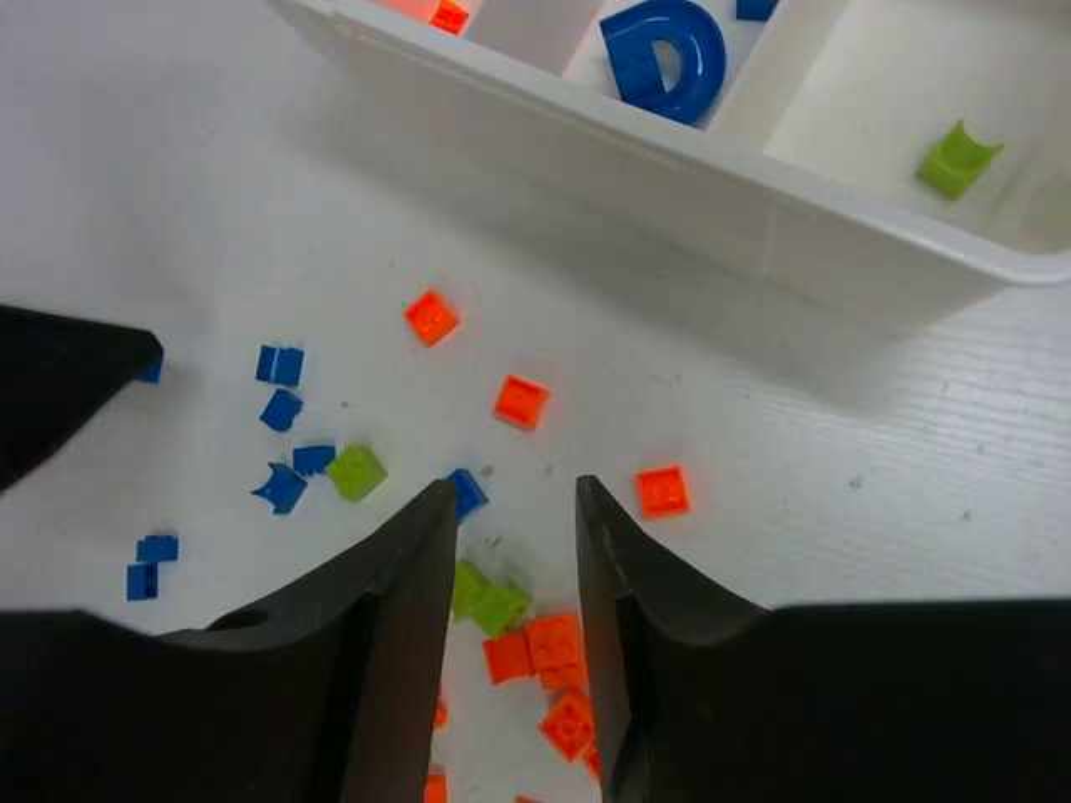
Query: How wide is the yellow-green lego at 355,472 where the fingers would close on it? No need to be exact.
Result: About 2 centimeters.
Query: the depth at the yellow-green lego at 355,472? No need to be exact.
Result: About 26 centimeters.
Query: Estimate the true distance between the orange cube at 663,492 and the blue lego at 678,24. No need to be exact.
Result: About 16 centimeters.
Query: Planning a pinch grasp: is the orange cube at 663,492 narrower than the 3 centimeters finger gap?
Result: Yes.
